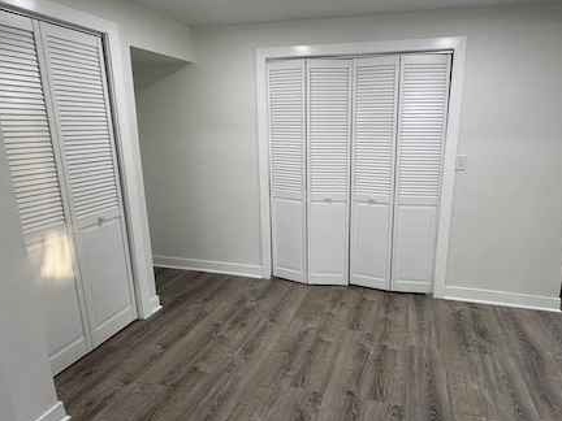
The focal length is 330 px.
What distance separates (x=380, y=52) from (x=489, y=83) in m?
0.87

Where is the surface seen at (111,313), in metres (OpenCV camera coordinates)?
(-1.15, 0.71, 2.55)

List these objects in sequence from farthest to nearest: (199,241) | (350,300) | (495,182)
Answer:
(199,241) > (350,300) > (495,182)

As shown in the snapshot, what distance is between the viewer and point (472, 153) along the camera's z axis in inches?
92.4

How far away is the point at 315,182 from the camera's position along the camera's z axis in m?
2.90

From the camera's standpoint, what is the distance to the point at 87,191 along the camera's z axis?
2.28 m

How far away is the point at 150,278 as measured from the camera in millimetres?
2823

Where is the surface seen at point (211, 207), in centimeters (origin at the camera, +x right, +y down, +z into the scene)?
(-64, -4, 338)

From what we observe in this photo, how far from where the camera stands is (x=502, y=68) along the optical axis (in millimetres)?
2142

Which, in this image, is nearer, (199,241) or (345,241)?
(345,241)

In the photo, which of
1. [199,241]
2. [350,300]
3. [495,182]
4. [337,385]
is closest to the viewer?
[337,385]

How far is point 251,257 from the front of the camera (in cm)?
337

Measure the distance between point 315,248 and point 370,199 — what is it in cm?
70

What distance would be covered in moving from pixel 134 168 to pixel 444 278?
2.62 m

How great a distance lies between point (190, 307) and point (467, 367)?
7.03ft

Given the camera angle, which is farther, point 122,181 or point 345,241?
point 345,241

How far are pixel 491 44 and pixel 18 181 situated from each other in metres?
3.07

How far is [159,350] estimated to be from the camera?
2.39m

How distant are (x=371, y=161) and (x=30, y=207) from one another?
224cm

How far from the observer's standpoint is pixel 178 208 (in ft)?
11.5

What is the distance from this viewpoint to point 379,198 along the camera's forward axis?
2733 mm

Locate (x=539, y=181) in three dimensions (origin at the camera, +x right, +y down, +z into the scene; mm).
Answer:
(1994, -226, 2217)

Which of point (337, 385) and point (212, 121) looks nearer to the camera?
point (337, 385)
